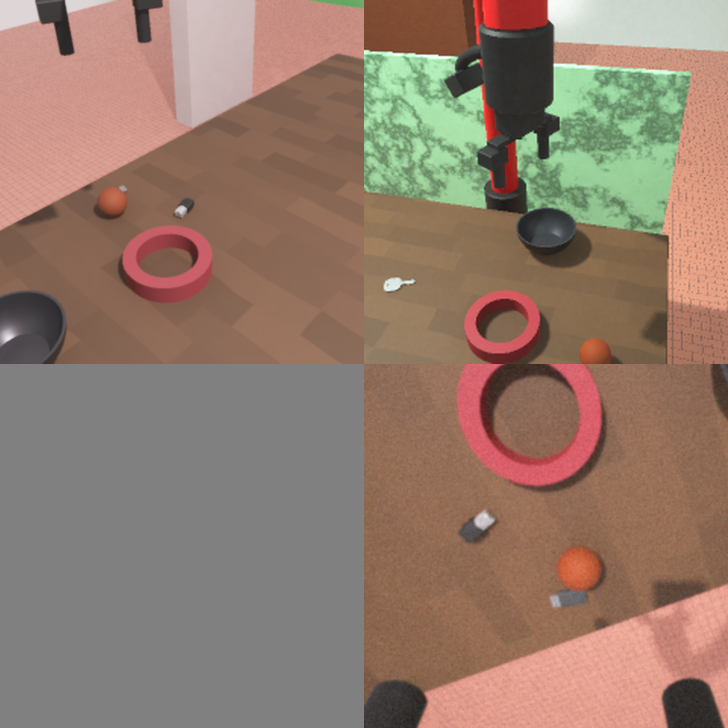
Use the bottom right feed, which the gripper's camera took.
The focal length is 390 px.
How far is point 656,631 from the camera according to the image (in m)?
1.522

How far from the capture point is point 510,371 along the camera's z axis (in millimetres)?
322

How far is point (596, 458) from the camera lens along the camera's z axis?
345 mm

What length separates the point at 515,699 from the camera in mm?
1759

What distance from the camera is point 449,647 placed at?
0.457m

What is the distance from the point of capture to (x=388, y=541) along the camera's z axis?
0.401m

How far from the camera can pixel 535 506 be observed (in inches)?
14.57

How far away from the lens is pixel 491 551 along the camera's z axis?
0.396 meters

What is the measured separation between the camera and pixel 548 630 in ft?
1.426
